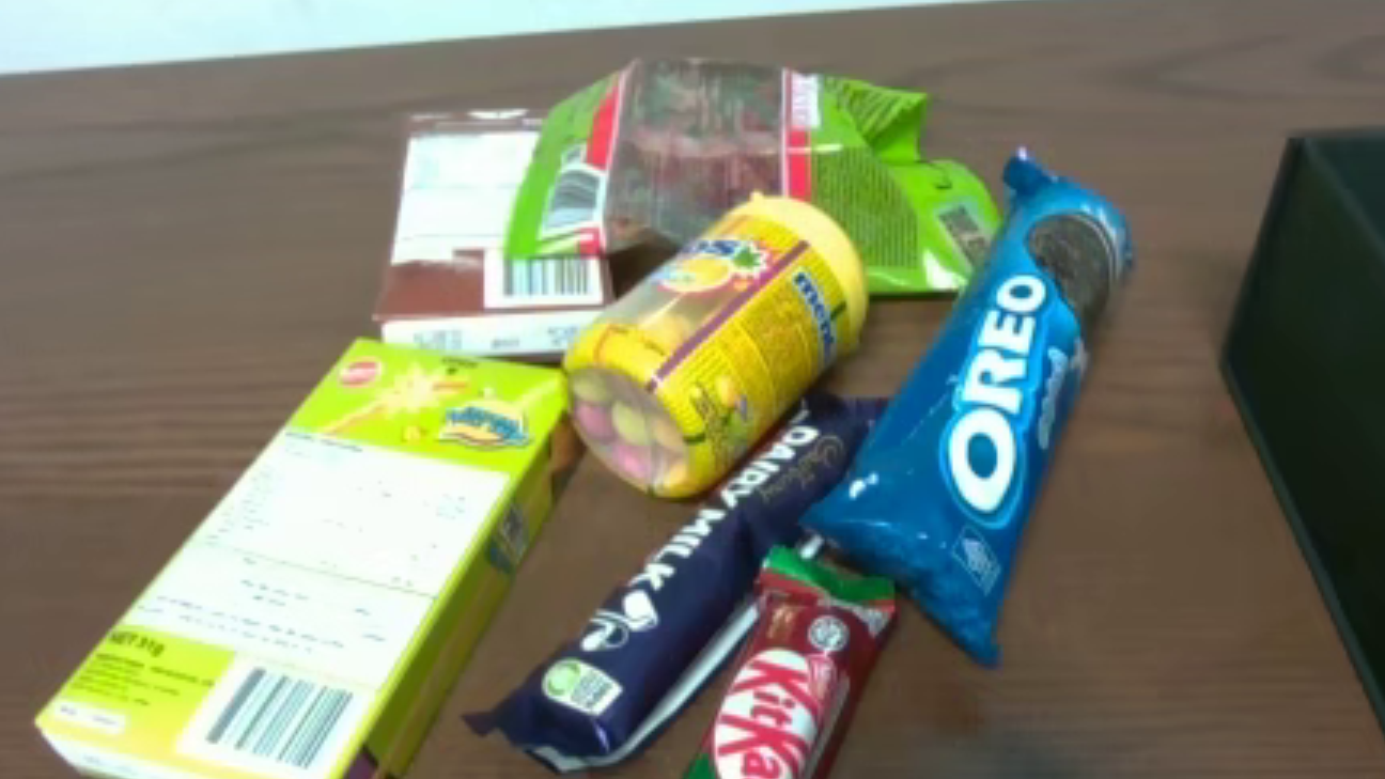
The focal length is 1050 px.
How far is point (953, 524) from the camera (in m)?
0.25
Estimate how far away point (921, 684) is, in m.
0.26
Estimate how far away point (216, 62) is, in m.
0.57
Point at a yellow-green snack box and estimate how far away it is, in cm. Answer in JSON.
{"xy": [245, 703], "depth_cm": 23.8}
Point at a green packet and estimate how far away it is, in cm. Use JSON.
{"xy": [687, 136], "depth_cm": 39.5}
